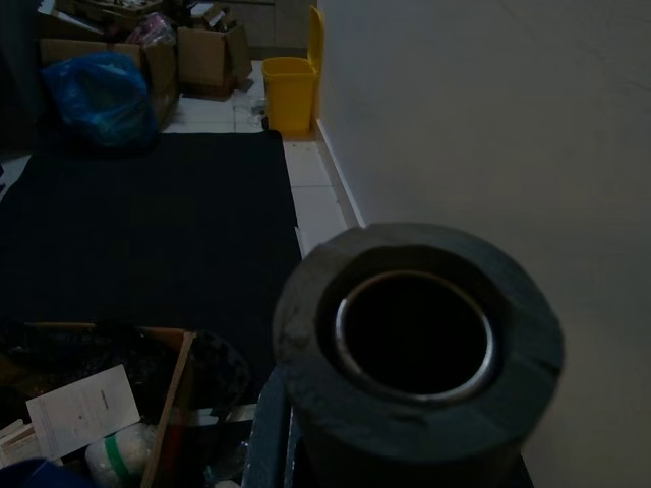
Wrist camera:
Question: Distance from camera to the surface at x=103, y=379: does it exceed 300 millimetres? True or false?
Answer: True

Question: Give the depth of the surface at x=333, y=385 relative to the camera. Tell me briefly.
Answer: Maybe 74 millimetres.

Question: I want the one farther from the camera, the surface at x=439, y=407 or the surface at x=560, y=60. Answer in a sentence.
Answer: The surface at x=560, y=60 is the farther one.

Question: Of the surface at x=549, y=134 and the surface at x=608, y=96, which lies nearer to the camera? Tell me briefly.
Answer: Should be the surface at x=608, y=96.

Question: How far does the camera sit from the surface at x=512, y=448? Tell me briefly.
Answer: 72 millimetres, roughly.

